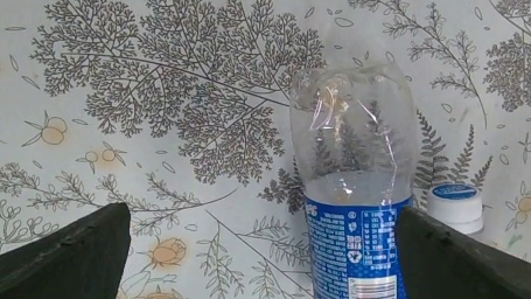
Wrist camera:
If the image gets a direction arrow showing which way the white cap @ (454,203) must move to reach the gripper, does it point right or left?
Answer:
left
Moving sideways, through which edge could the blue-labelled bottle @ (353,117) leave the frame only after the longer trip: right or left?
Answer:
left
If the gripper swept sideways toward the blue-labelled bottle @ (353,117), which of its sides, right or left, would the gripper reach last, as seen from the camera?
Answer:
right
